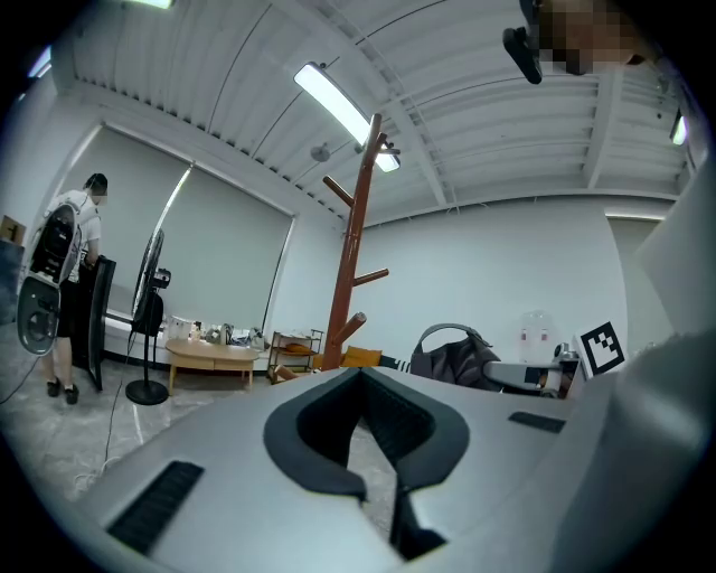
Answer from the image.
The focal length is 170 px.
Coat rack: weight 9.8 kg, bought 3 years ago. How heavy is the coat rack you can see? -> 9.8 kg
Answer this for the image: the stand @ (351, 257) closer to the camera than the spot at (451, 224)? -> Yes
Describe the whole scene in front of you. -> A wide, fisheye view shows a white-walled room with a ribbed ceiling, bright strip lights and large covered windows. A brown wooden coat rack rises in the middle behind a pale surface with a black gripper, and a dark grey bag sits to its right. On the left, a person in a white top and black shorts stands near a black pedestal fan and a low wooden table with items on it.
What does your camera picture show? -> It shows a fisheye view past a black gripper into a bright room with a wooden coat rack, a dark bag, a low table and a person standing on the left.
depth of the bag @ (453, 357)
Answer in m. -> 0.24 metres
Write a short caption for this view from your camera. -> A wooden coat rack stands tall in a white room as someone works near the windows.
